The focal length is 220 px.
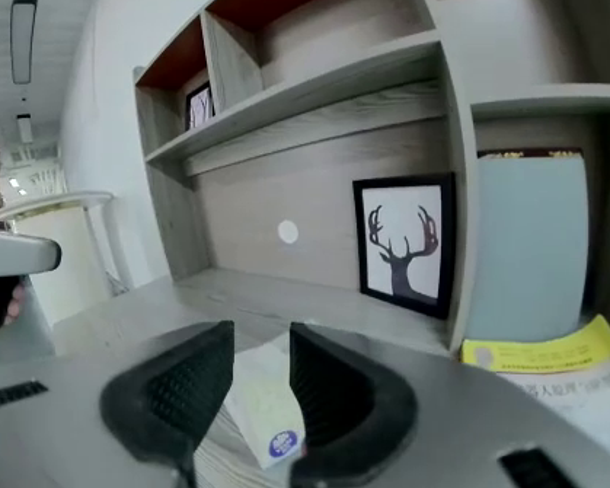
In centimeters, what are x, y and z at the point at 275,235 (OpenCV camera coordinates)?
(-6.2, -1.8, 47.1)

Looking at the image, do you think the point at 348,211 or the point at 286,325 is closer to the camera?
the point at 286,325

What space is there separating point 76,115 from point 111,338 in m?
2.364

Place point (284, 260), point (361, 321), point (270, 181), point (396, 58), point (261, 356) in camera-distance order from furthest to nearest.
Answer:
point (284, 260)
point (270, 181)
point (361, 321)
point (261, 356)
point (396, 58)

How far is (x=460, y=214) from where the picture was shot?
229 millimetres

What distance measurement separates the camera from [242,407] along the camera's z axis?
207 millimetres

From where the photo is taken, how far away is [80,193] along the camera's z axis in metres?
0.521

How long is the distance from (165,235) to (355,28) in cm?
61.2

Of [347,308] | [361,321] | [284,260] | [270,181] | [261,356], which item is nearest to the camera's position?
[261,356]

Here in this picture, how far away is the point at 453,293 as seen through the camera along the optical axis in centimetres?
27.1

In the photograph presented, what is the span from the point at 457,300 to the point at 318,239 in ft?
0.837

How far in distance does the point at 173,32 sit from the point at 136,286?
138.2 cm

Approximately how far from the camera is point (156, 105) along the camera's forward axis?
42.9cm

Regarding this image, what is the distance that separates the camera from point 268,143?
393 millimetres

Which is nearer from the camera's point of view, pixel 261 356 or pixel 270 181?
pixel 261 356

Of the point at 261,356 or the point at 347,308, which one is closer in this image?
the point at 261,356

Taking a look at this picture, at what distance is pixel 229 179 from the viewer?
0.483 m

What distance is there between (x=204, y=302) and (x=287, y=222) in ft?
0.794

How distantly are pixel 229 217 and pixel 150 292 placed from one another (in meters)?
0.284

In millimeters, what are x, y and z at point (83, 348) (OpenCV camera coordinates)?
(-382, 206, 259)

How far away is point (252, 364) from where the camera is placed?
265 millimetres

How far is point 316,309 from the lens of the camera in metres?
0.376

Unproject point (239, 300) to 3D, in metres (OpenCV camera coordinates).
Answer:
(-0.127, 0.116, 0.421)
